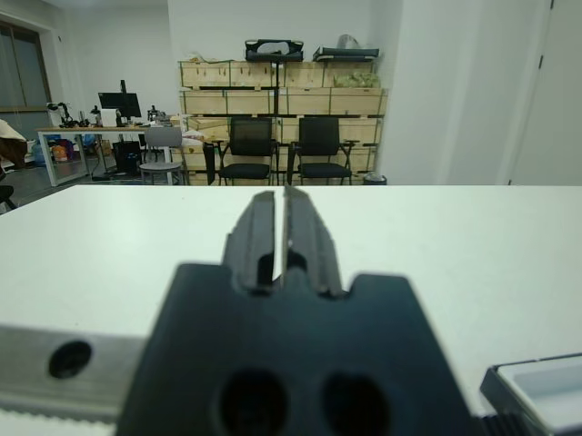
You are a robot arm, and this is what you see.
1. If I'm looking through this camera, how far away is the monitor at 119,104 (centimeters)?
Maybe 301.4 cm.
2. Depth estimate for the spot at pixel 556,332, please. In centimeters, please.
The camera is 22.7 cm from the spot at pixel 556,332.
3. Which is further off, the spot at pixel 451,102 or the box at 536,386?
The spot at pixel 451,102, I'd say.
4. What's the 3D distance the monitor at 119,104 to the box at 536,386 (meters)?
Approximately 3.715 m.
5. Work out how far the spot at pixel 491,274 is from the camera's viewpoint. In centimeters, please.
The camera is 31.4 cm from the spot at pixel 491,274.
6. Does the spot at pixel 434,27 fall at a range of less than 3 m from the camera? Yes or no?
Yes
